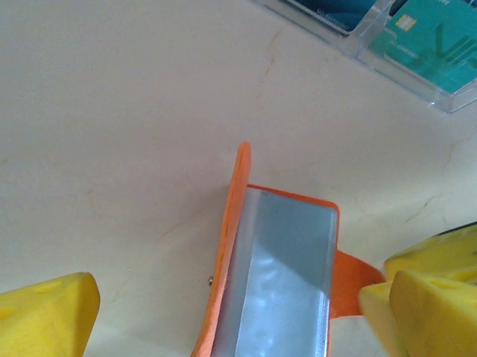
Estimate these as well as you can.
**Question:** What translation, sideways and vertical only, points the jaws at the teal card near 429,37, in centimetres?
**Answer:** 13.3cm to the right; 7.3cm up.

**Question:** How far is the teal card near 429,37 in front of your fingers, counting only the direction they point, in centimetres?
**Answer:** 16.1cm.

